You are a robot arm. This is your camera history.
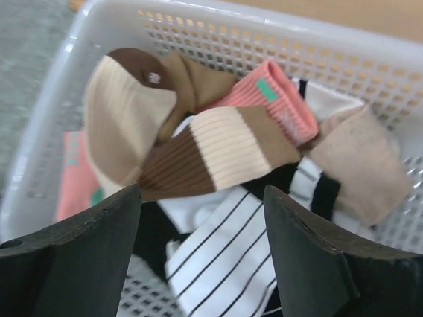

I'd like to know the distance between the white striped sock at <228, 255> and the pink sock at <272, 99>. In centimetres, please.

13.7 cm

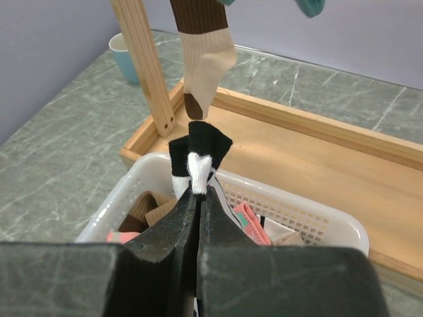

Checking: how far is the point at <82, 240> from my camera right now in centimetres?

39.5 cm

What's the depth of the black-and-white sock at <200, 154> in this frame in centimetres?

13.9 cm

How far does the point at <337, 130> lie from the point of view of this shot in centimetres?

54.6 cm

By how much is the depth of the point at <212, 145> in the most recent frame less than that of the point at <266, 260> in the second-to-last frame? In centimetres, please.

8.2 cm

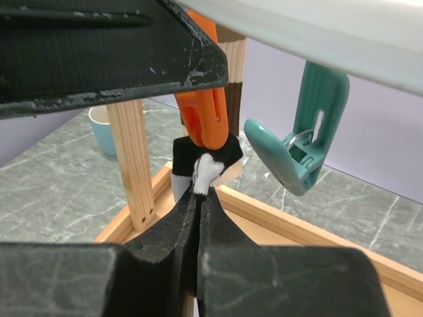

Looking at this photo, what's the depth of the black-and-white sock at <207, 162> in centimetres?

13.4 cm

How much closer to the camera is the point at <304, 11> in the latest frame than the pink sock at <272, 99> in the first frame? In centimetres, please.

19.3 cm

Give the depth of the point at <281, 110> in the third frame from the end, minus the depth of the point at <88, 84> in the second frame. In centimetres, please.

-50.6 cm

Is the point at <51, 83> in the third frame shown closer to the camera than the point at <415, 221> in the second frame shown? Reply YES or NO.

YES

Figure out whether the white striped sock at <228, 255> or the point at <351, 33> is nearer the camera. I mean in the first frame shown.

The point at <351, 33>

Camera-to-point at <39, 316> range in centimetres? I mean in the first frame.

6.7 cm

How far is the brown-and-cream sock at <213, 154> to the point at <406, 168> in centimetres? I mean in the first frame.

16.4 cm

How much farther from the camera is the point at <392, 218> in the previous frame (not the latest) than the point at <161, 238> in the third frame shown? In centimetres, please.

39.0 cm

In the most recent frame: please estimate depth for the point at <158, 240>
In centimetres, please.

8.1 cm

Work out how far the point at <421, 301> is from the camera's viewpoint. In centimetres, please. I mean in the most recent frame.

46.6 cm

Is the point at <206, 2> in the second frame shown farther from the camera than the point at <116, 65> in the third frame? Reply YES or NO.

YES

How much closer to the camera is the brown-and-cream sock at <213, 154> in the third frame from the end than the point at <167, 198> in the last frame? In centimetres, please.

34.1 cm

